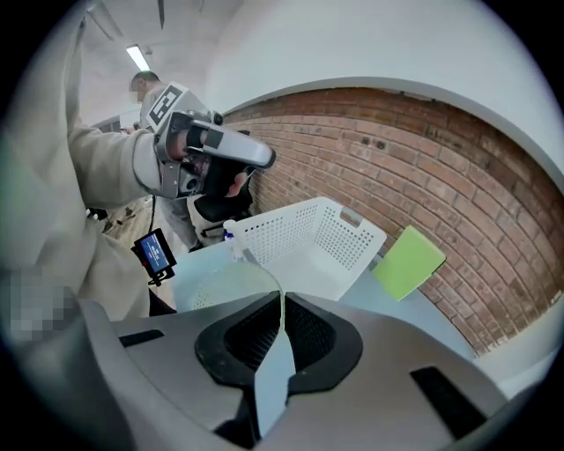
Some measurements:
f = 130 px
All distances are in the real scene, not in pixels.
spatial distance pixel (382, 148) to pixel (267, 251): 60.4 centimetres
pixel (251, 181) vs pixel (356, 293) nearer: pixel (356, 293)
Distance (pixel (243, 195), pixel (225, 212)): 26.4 centimetres
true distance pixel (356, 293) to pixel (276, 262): 31.0 centimetres
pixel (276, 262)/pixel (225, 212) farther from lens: pixel (225, 212)
